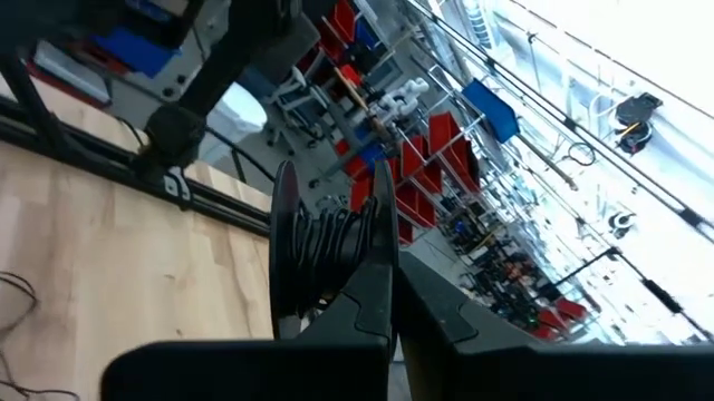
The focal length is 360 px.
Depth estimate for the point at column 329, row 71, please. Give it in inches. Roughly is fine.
159 inches.
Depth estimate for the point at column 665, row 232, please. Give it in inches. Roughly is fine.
153 inches.
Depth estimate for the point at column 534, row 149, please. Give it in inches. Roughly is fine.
179 inches.
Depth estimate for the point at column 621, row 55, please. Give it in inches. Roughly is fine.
139 inches.
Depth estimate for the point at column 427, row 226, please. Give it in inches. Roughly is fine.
157 inches.
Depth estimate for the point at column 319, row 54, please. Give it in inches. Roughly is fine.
143 inches.
